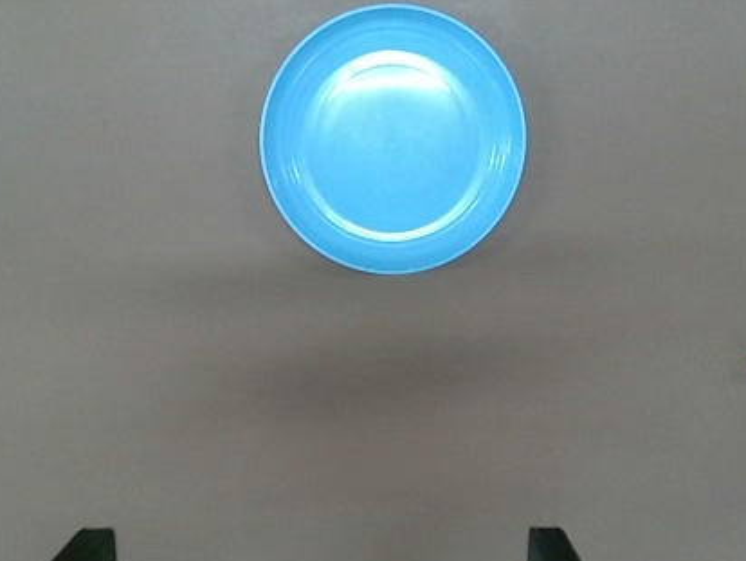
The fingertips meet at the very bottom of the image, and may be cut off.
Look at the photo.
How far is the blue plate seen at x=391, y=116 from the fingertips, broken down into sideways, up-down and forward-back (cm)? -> right by 2.8 centimeters, up by 15.2 centimeters, forward by 38.2 centimeters
